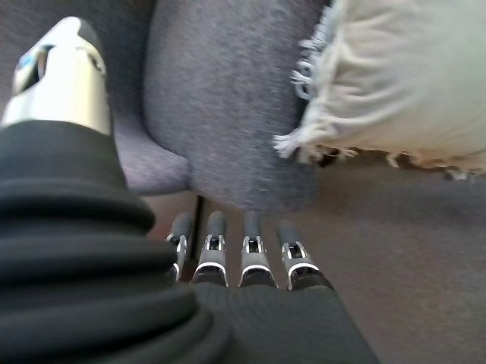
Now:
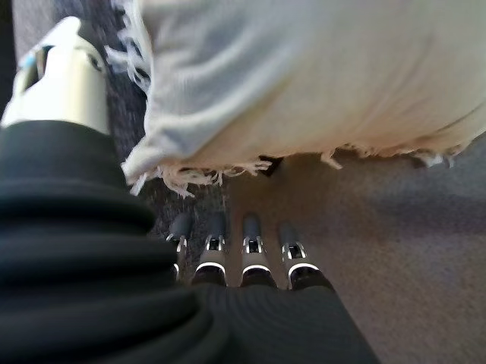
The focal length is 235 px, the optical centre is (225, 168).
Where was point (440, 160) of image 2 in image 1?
[464, 177]
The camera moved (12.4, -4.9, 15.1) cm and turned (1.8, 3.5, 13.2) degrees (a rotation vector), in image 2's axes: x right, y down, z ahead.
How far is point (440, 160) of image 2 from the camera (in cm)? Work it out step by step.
In image 1: (464, 177)
Lens distortion: too large to triangulate
Estimated depth ≈ 27.9 cm
